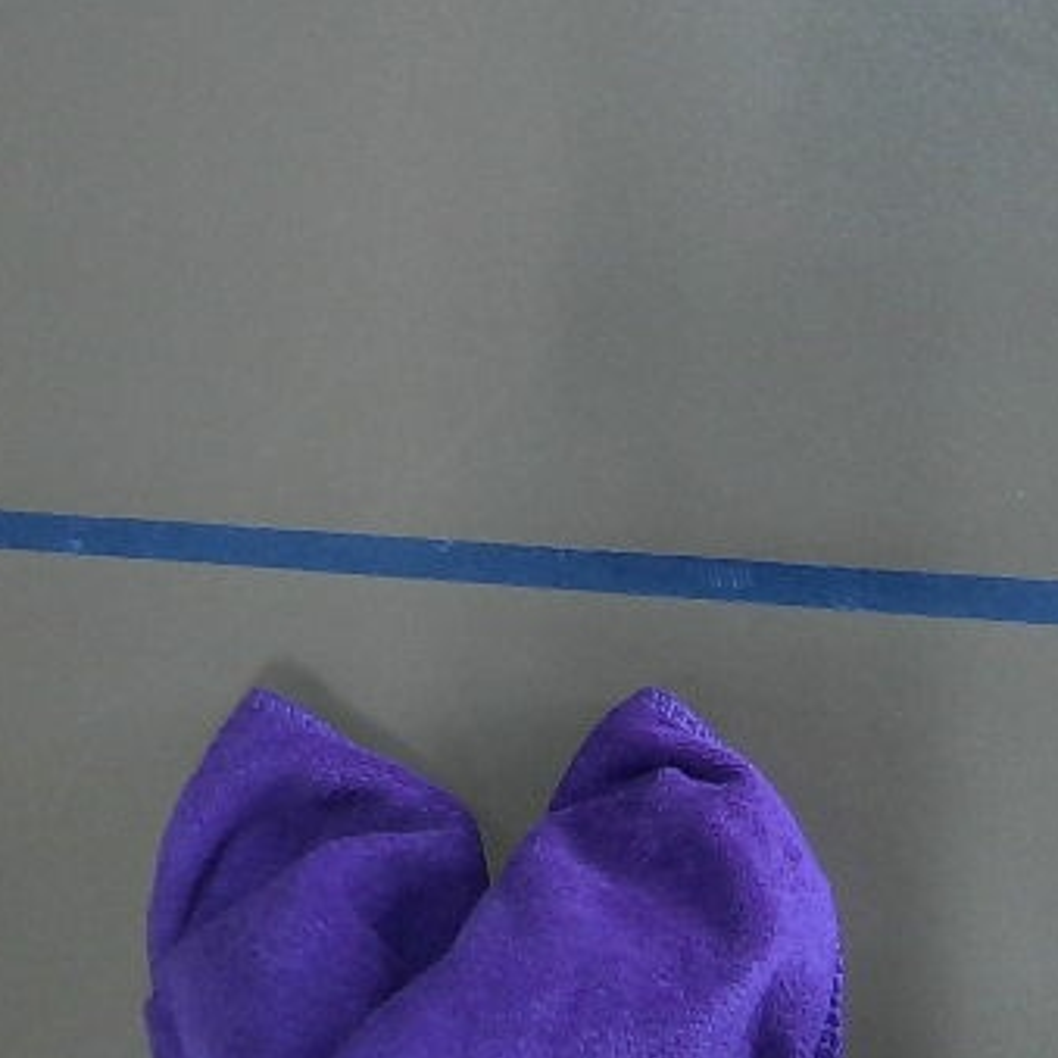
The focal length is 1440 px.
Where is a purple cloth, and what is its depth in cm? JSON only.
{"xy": [591, 1047], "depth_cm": 28.0}
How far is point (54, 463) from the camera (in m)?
0.373
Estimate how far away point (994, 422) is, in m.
0.332
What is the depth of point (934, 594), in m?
0.333
